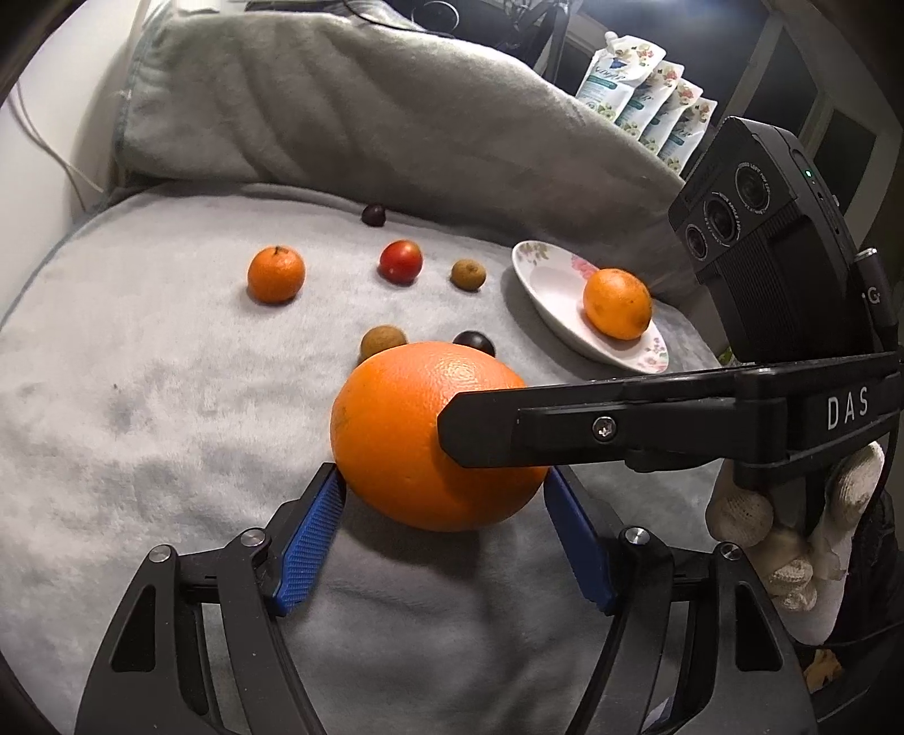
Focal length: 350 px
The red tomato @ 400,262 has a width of 3 centimetres.
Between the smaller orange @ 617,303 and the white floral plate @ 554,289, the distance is 7 centimetres.
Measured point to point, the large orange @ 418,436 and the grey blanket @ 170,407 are 12 centimetres apart.
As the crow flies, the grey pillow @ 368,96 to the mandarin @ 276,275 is 19 centimetres.
